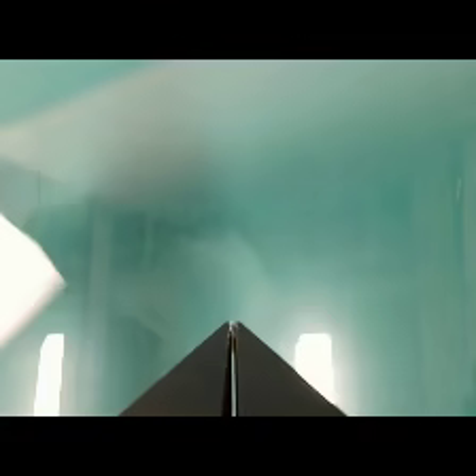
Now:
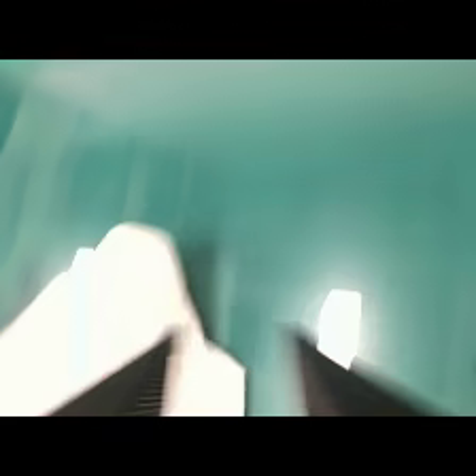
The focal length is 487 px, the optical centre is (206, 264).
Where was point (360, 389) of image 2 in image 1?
on the gripper
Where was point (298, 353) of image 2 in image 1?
on the gripper
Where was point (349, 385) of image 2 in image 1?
on the gripper
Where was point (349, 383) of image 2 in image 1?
on the gripper
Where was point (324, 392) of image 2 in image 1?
on the gripper
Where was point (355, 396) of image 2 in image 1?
on the gripper
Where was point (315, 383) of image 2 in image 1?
on the gripper
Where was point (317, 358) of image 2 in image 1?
on the gripper
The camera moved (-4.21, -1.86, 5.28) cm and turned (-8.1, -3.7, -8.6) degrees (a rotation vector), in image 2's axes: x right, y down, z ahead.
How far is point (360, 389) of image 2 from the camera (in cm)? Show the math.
In image 1: it moves with the camera, so can't triangulate
Depth ≈ 11.3 cm
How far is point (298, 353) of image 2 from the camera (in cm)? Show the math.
In image 1: it moves with the camera, so can't triangulate
Depth ≈ 14.3 cm
